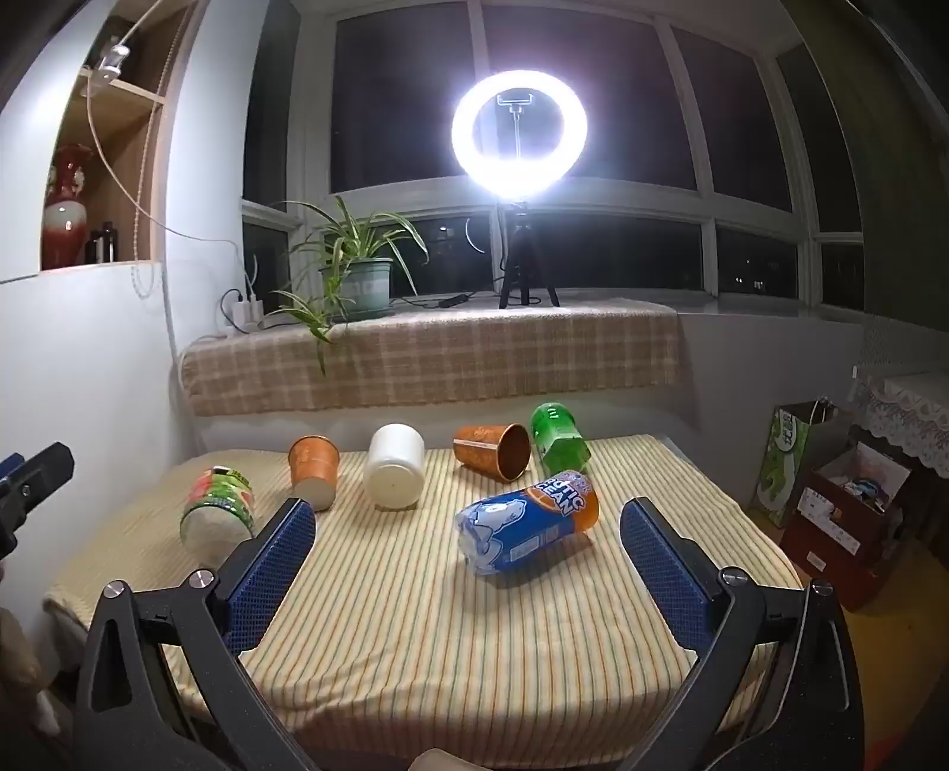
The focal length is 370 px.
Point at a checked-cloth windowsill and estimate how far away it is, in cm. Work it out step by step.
Pixel: (469, 354)
Opposite edges: (427, 312), (433, 403)
Size in the image = √((433 - 427)² + (403 - 312)²) = 91 px
Actual size ≈ 14.3 cm
Distance = focal length × actual size / size in the image = 370 × 14.3 / 91 = 58.1 cm
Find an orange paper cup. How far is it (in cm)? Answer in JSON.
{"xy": [496, 451], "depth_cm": 42.1}
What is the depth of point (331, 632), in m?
0.227
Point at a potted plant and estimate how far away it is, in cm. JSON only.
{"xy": [341, 258], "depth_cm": 55.5}
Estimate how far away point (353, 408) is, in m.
0.578
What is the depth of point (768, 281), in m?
1.180
